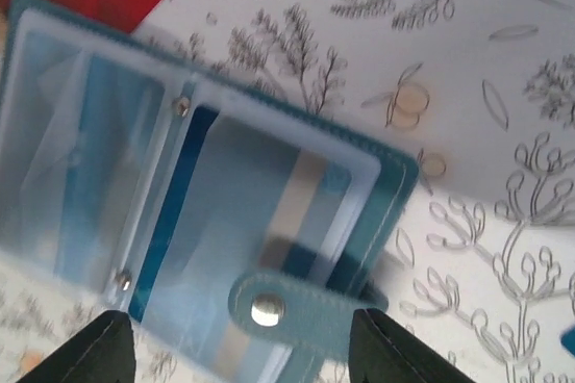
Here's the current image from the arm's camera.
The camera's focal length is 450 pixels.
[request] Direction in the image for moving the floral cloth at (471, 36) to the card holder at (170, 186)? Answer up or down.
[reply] down
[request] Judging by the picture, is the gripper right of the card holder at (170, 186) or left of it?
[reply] right
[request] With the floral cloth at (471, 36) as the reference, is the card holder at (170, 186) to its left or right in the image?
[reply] left
